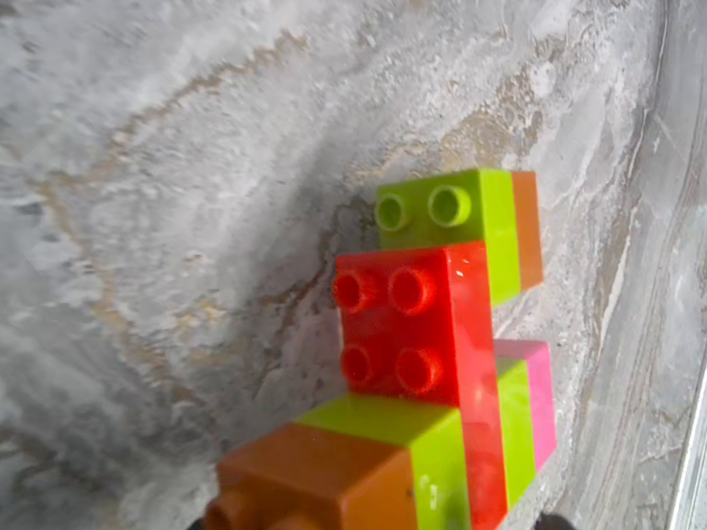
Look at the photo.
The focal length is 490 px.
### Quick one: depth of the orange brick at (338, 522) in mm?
about 71 millimeters

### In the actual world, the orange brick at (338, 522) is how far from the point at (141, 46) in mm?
about 100 millimeters

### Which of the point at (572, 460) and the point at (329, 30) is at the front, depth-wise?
the point at (329, 30)

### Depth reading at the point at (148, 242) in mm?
about 112 millimeters

